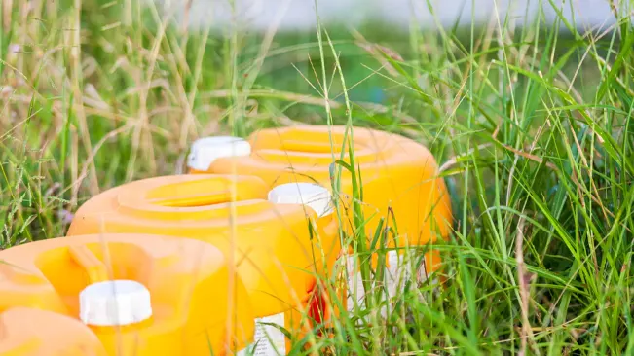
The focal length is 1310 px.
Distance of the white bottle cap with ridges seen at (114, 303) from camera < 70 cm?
No.
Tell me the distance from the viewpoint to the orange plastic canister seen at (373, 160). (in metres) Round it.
1.38 m.
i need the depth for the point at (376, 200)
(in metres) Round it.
1.34 m.
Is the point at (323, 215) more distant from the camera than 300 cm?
No.
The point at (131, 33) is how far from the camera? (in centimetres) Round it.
177 cm.
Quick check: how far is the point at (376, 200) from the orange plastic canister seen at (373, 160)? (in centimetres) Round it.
6 cm.
